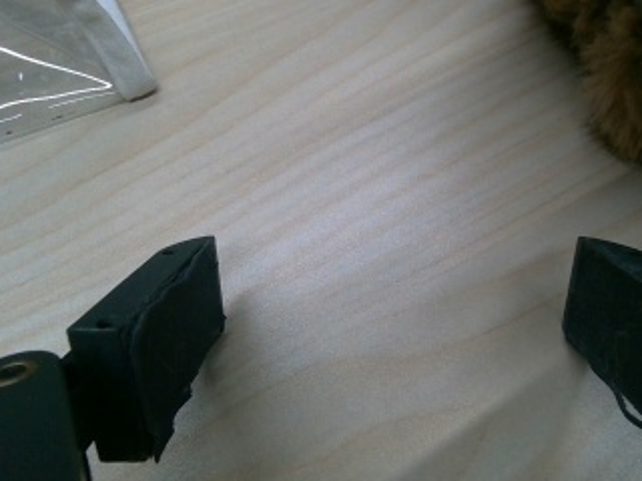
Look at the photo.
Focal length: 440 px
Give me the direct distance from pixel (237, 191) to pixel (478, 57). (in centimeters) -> 9.1 cm
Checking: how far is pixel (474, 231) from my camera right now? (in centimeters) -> 11.1 cm
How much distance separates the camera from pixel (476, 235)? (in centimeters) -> 11.1 cm
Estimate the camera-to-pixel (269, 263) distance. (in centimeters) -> 11.2 cm
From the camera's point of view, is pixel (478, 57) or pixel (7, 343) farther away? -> Pixel (478, 57)
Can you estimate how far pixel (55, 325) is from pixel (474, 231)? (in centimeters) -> 10.7 cm
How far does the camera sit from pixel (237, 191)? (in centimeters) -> 12.3 cm
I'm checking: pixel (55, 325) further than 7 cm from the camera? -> Yes
